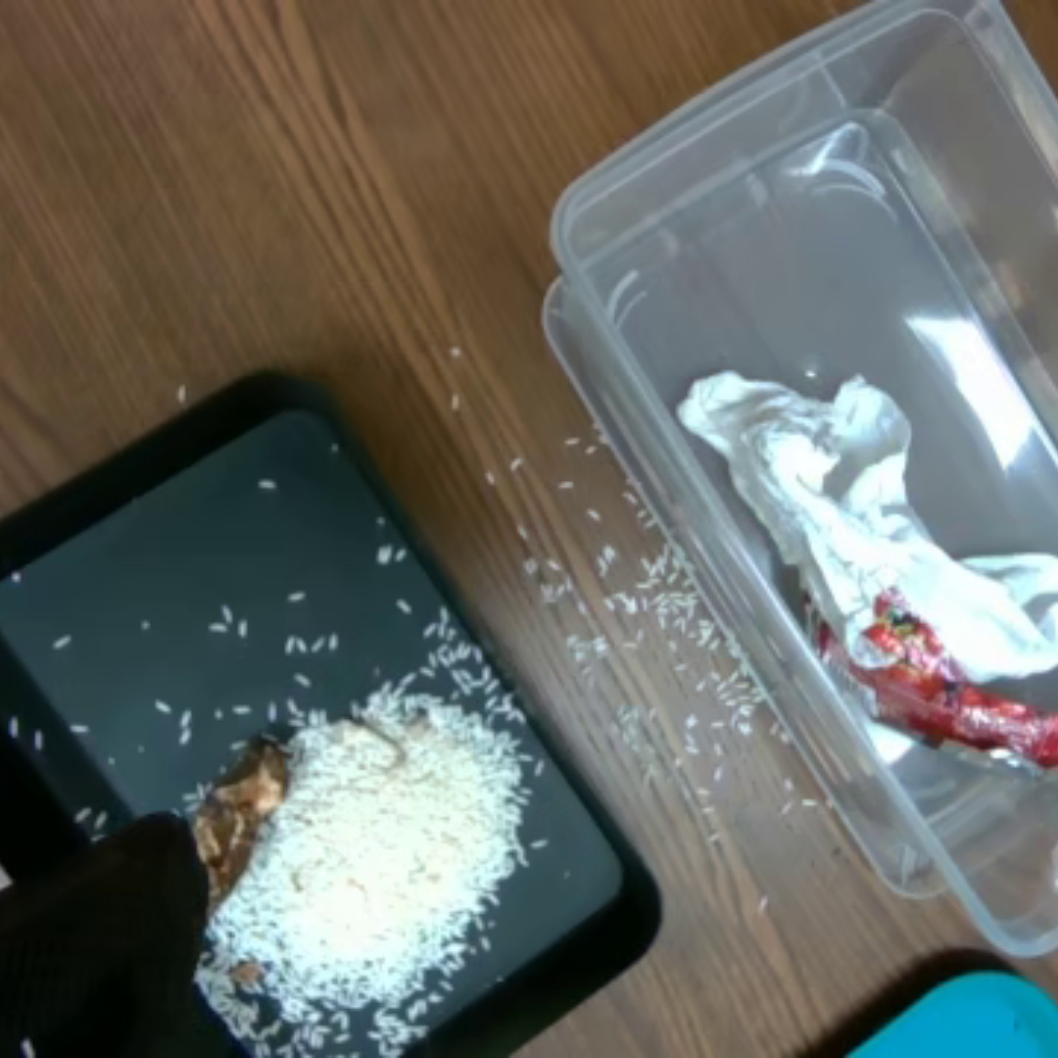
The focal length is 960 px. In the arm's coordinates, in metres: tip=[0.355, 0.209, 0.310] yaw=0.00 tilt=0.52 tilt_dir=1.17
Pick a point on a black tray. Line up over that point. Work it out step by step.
Black tray: pixel (45, 633)
Going straight down, the gripper lands at: (501, 623)
Gap right in the image ≈ -0.176 m
Gap up in the image ≈ -0.003 m
Image right, in the arm's axes = (cos(yaw), sin(yaw)) = (cos(0.00), sin(0.00)) = (1.000, 0.000)
Image up, in the arm's axes = (-sin(yaw), cos(yaw)) = (0.000, 1.000)
Move = gap right × image right + gap up × image up = -0.176 × (1.000, 0.000) + (-0.003) × (0.000, 1.000) = (-0.176, -0.003) m
Goal = tip + move = (0.355, 0.209) + (-0.176, -0.003) = (0.179, 0.206) m
Length of the move = √((-0.176)² + (-0.003)²) = 0.176 m
Lined up to begin with (within 0.02 m)? 0.176 ≥ 0.02, so no
